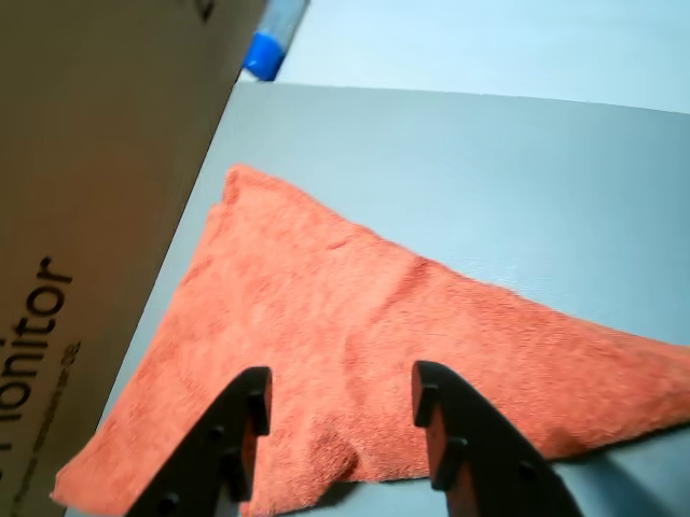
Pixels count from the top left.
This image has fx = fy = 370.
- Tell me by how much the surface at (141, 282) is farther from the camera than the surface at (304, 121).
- ~6.6cm
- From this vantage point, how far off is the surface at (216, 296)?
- ~28.8cm
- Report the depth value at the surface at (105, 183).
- ~30.1cm
